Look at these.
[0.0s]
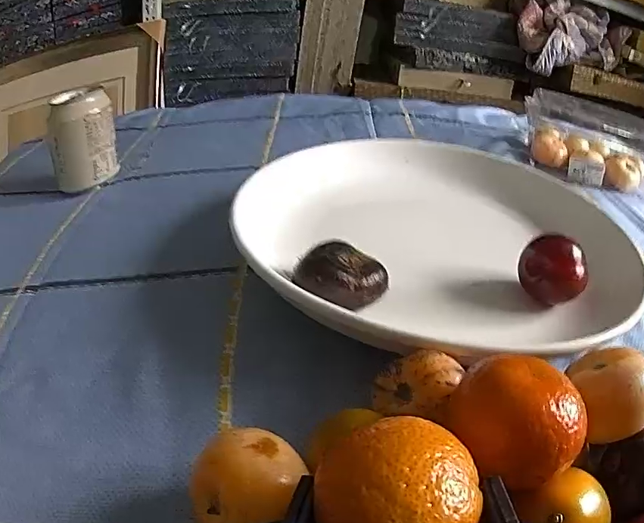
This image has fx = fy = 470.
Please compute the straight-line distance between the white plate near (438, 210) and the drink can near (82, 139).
~0.309 m
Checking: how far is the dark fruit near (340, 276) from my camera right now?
~0.220 m
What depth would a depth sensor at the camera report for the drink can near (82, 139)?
~0.366 m
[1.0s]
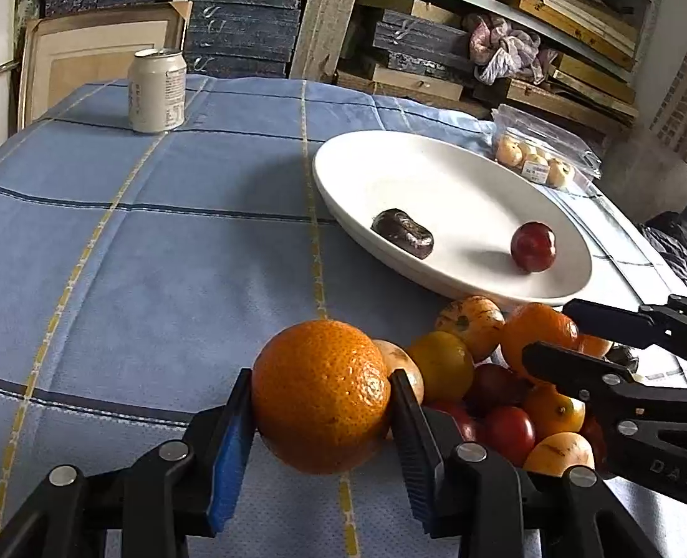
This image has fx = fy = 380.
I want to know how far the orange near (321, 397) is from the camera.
~0.096 m
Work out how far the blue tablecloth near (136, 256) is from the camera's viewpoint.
~0.223 m
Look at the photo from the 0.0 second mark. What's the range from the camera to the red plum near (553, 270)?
~0.226 m
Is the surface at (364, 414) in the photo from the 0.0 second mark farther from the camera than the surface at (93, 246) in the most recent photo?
Nope
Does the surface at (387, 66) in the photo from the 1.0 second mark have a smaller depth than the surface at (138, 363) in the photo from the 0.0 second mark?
Nope
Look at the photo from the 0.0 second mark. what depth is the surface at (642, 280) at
~0.224 m
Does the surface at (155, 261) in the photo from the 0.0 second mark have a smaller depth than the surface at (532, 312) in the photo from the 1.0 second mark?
Nope
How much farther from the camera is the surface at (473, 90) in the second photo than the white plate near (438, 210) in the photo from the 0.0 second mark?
0.984 m
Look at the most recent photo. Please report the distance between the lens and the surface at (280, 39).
~1.138 m
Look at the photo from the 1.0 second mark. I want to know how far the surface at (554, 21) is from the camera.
~1.040 m
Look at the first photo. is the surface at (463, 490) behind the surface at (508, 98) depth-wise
Nope
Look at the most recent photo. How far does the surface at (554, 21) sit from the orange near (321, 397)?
~1.595 m
